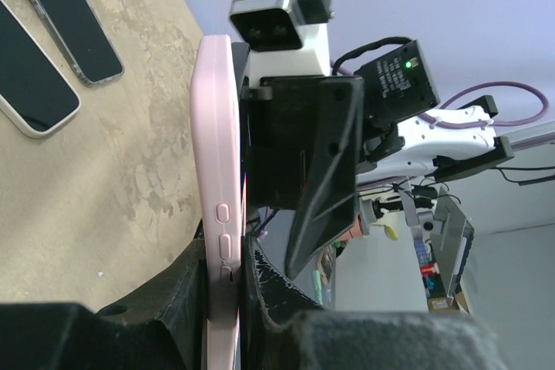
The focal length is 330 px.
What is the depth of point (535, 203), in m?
2.699
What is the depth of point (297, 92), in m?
0.223
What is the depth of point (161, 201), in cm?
44.3
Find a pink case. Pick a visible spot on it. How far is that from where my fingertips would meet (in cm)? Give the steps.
Where the fingertips would meet: pixel (226, 244), depth ≈ 14.8 cm
Pink case: pixel (215, 103), depth ≈ 8.4 cm
Forward = object depth − fingertip depth = 8.4 − 14.8 = -6.4 cm
Right of the fingertips ≈ 0.1 cm
Down from the fingertips ≈ -4.6 cm
Distance = √(forward² + right² + down²) = √((-6.4)² + 0.1² + (-4.6)²) = 7.9 cm
